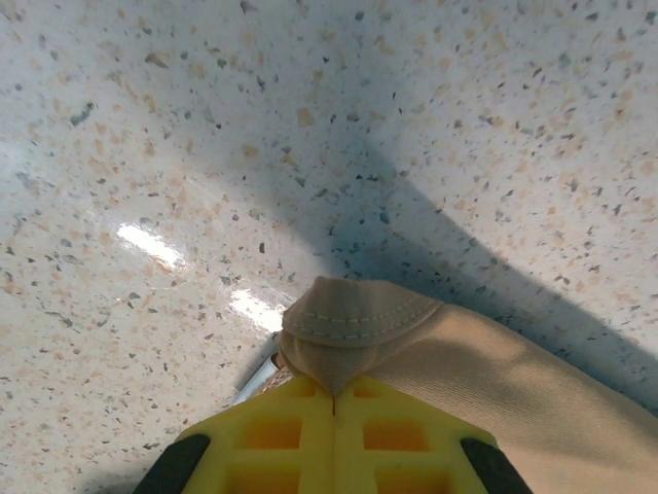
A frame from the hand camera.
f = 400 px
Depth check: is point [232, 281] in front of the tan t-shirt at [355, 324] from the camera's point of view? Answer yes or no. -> no
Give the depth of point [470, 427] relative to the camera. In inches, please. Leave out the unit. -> 2.6
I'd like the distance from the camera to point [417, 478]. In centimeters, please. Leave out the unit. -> 5.8
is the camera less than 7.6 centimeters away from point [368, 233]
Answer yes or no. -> no
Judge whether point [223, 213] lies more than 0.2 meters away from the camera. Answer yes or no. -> no
